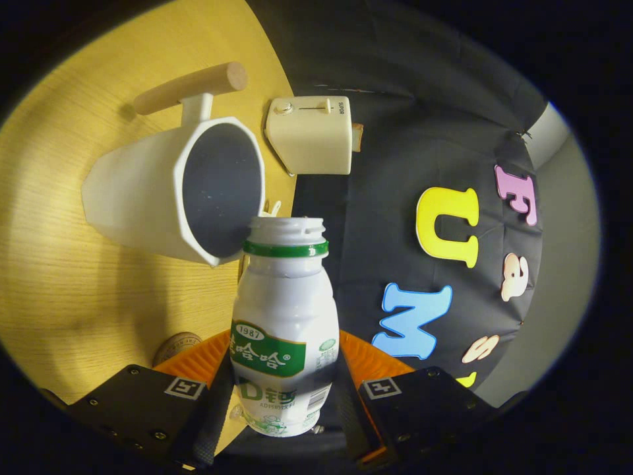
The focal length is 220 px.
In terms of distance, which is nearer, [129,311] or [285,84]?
[129,311]

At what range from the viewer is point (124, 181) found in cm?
6.4

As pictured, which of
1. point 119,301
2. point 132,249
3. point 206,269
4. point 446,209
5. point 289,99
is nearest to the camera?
point 119,301

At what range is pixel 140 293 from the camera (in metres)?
0.13

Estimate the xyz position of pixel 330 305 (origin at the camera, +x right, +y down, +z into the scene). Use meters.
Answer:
(0.007, 0.037, 0.098)

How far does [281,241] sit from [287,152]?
0.40m

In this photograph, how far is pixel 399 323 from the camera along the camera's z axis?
2.267 ft

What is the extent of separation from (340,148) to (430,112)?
0.91m

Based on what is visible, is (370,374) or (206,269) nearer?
(370,374)

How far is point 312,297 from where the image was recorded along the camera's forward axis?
0.09 meters

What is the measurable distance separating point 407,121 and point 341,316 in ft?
3.36

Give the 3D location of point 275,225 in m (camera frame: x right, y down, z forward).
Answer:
(-0.017, -0.006, 0.089)

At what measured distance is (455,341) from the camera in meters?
0.67

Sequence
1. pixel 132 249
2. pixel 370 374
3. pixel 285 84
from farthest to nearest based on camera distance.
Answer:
pixel 285 84
pixel 132 249
pixel 370 374

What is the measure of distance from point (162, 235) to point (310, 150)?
0.41 meters

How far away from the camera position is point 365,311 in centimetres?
70.4

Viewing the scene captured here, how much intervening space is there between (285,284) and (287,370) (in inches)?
1.88

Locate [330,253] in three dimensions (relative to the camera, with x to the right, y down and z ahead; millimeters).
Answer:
(49, 63, 741)

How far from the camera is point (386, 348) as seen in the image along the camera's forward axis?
68.1cm

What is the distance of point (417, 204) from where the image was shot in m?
0.76

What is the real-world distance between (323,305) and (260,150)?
40.1cm

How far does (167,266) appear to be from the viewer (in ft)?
0.56

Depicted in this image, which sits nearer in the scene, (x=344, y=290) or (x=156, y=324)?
(x=156, y=324)
